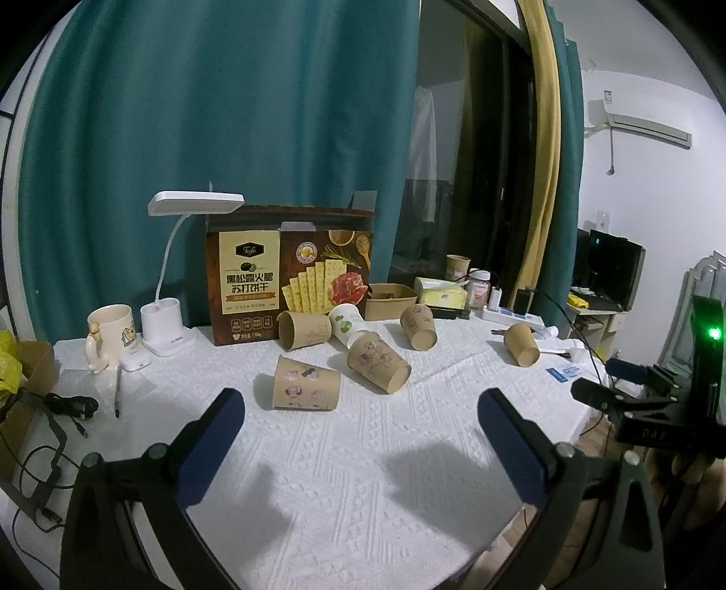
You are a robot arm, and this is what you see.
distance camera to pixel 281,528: 19 centimetres
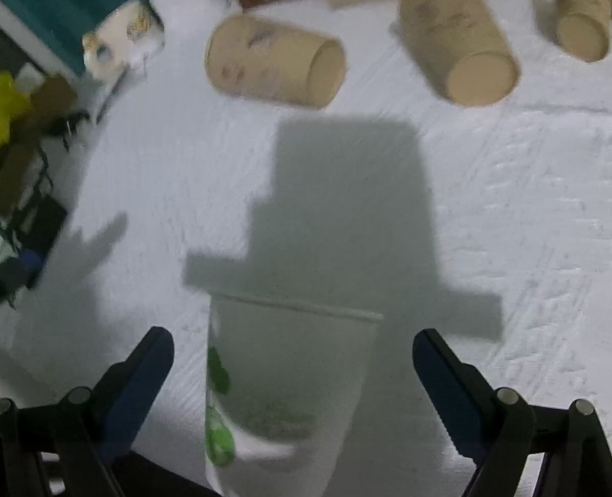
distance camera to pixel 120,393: 7 centimetres
